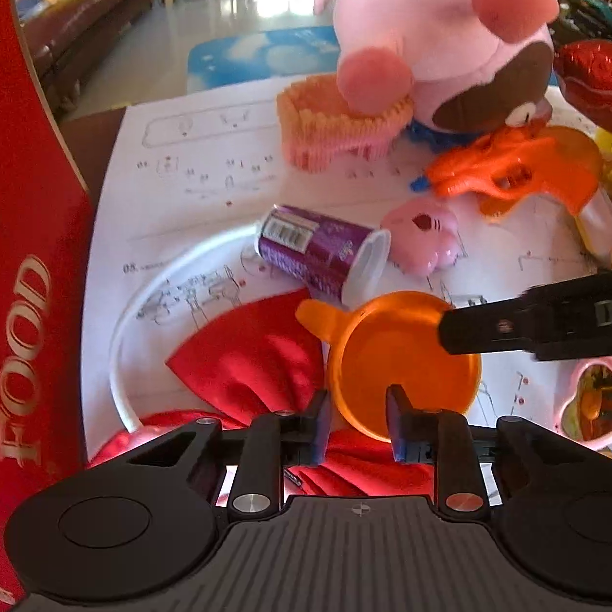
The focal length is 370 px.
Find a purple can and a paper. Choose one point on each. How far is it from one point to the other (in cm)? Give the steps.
Purple can: at (339, 258), depth ≈ 18.7 cm
Paper: at (196, 166), depth ≈ 26.2 cm
Offset across the image ≈ 15.3 cm
Depth offset = 26.2 - 18.7 = 7.5 cm
Total distance = √(offset across the image² + depth offset²) = √(15.3² + 7.5²) = 17.0 cm
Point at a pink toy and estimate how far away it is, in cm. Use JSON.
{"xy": [422, 227], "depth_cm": 23.1}
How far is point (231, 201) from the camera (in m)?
0.25
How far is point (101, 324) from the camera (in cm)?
19.6
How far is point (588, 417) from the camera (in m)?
0.20
